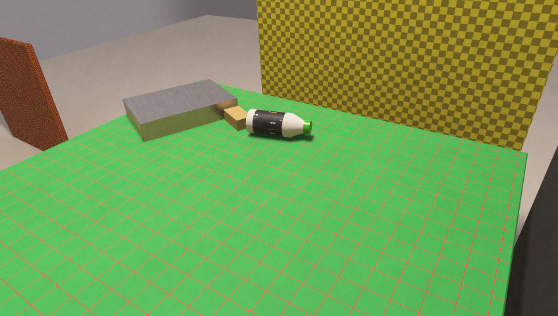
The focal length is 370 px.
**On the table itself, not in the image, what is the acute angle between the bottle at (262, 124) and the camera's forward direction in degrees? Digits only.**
71

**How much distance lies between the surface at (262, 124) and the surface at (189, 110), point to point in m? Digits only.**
0.181

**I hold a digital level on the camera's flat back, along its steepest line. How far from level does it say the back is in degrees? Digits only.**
58

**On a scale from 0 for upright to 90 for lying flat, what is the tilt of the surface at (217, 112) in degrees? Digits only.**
0

